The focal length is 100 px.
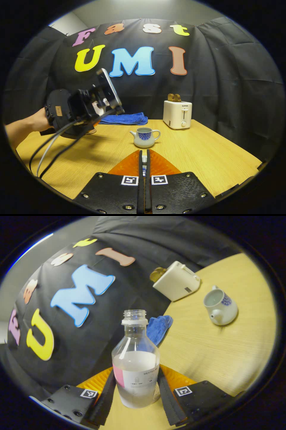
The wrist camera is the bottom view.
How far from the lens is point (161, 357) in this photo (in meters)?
0.303

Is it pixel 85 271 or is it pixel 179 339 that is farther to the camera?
pixel 85 271

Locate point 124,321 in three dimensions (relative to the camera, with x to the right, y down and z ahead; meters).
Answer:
(-0.021, -0.002, 0.108)

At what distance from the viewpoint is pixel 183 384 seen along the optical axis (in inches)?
3.03

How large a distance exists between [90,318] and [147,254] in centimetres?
59.0

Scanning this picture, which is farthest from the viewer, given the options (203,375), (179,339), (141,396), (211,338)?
(179,339)

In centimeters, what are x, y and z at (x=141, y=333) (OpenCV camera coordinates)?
(-0.2, 1.4, 11.2)

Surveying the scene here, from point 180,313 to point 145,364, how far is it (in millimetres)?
344

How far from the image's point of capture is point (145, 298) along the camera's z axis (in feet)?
1.608

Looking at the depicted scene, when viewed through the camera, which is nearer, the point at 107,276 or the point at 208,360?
the point at 208,360

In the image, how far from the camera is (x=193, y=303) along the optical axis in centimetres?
33.2

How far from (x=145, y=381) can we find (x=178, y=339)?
228 mm

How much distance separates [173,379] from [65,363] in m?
0.604

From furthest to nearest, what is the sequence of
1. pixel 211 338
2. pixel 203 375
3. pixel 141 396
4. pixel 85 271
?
1. pixel 85 271
2. pixel 211 338
3. pixel 203 375
4. pixel 141 396

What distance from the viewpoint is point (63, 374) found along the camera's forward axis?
36.4cm

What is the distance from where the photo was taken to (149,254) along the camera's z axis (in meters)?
0.482

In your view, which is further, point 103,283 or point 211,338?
point 103,283

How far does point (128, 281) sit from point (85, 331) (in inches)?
14.54

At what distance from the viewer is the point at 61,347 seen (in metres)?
0.370

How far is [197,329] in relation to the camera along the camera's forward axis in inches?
9.43

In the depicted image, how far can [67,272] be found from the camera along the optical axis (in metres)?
0.362

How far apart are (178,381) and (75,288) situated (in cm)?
58.7

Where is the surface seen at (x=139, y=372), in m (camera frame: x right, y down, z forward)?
(-0.003, 0.062, 0.092)
